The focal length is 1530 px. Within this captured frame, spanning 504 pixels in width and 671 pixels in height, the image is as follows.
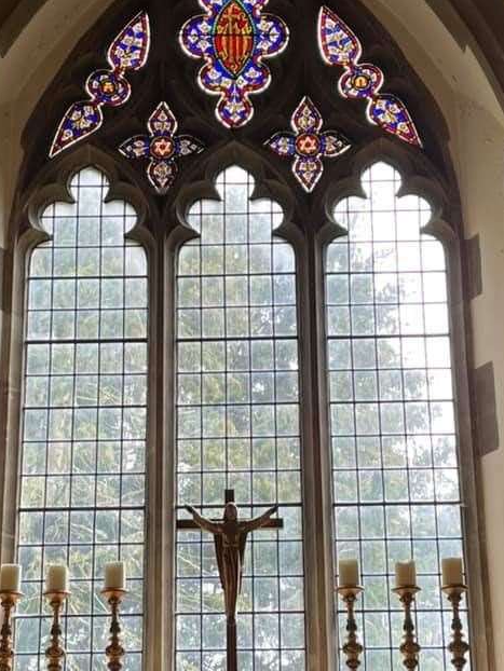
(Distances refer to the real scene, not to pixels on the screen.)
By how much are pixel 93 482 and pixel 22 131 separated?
111 inches

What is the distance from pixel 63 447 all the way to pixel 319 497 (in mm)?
1877

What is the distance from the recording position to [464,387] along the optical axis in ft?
35.7

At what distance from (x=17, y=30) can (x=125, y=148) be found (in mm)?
1328

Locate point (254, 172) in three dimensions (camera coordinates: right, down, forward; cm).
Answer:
(2, -125, 1169)

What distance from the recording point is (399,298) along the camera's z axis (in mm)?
11242

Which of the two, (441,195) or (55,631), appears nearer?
(55,631)

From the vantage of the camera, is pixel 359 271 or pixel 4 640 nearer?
pixel 4 640

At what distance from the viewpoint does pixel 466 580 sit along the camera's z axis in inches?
410

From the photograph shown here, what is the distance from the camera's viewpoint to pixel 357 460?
10.8m

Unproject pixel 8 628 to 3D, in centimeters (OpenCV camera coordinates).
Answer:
(-139, 167, 866)

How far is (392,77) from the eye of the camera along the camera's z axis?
1183 cm

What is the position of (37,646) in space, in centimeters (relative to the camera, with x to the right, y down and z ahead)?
(-147, 213, 1040)

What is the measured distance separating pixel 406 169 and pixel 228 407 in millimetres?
2301

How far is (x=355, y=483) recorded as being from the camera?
1071 centimetres

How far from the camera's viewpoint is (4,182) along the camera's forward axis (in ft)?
37.5

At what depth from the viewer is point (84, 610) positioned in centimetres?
1046

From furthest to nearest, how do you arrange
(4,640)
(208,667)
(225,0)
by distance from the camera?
(225,0) > (208,667) > (4,640)

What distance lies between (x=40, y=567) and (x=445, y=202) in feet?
13.2

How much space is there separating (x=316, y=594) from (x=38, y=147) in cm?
405

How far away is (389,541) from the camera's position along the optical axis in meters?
10.6

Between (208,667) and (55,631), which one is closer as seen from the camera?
(55,631)

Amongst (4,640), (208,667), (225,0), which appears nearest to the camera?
(4,640)
